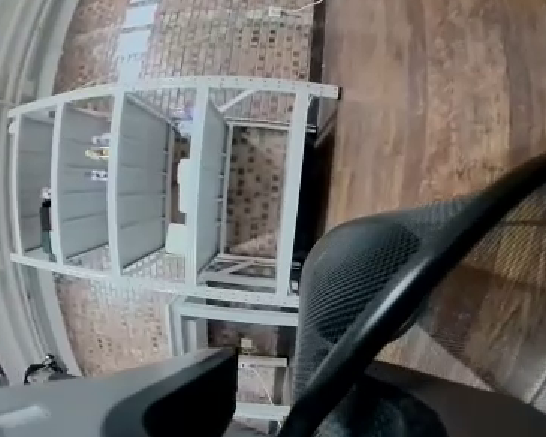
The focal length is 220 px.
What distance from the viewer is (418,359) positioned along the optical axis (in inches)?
10.43

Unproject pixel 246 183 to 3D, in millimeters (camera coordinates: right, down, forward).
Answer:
(-186, -245, 1569)

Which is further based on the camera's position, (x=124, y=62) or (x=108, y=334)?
(x=108, y=334)

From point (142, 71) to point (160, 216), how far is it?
1.146 m

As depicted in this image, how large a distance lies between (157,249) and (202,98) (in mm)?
1086

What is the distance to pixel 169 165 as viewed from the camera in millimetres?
1538

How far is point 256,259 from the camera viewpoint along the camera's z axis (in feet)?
5.141

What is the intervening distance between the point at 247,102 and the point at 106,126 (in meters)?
1.004

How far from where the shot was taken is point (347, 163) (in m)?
0.762

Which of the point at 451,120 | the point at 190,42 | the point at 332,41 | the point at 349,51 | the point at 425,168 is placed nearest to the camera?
the point at 451,120

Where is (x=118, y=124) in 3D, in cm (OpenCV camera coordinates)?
(-72.3, -45.6, 93.4)

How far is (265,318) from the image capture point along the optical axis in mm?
1076

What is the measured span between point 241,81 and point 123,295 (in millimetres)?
1897

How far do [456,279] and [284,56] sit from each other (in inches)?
68.38

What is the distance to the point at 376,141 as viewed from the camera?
534 millimetres

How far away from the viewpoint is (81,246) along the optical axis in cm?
122.0

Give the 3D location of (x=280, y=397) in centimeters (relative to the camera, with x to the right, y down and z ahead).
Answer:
(6.7, 173.1, 180.9)

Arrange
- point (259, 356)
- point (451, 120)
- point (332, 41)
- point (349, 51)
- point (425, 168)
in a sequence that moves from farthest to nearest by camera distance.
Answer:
1. point (259, 356)
2. point (332, 41)
3. point (349, 51)
4. point (425, 168)
5. point (451, 120)

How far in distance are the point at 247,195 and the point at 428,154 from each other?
133.1 centimetres

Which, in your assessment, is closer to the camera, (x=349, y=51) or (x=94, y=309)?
(x=349, y=51)

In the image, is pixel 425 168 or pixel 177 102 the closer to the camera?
pixel 425 168

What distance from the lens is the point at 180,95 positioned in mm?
1533

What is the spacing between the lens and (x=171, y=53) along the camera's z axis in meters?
1.463
